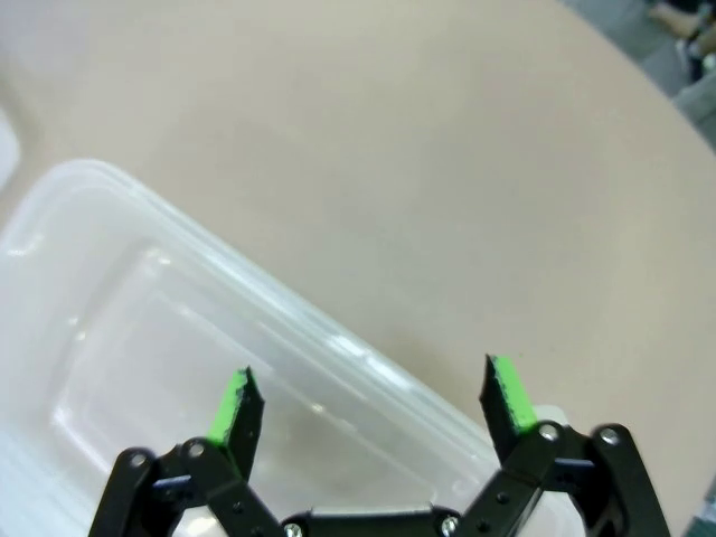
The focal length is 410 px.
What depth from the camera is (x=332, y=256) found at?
0.255m

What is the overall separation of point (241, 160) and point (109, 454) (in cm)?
22.4

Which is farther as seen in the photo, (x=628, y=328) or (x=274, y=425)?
(x=628, y=328)

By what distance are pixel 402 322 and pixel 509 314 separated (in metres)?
0.076

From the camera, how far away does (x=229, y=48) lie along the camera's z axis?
263mm

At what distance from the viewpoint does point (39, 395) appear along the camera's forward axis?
0.734ft

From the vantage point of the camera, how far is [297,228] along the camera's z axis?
25.5 centimetres

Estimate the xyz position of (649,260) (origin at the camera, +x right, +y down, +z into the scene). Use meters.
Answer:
(0.246, -0.014, 0.282)

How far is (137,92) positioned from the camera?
252mm

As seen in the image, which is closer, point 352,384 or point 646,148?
point 352,384

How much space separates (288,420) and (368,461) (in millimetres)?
59

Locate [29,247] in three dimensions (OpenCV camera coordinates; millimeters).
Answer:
(-246, -21, 233)

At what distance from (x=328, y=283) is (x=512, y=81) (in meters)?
0.218

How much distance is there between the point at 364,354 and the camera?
25.1 centimetres

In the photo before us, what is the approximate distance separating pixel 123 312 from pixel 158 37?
21.7 cm

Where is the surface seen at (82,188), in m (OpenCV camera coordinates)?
(-0.199, -0.064, 0.242)

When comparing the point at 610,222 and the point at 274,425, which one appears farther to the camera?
the point at 610,222

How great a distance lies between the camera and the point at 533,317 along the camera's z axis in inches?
10.44

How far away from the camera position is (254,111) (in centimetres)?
26.0

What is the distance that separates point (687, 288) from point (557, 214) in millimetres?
163

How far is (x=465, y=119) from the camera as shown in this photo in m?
0.276
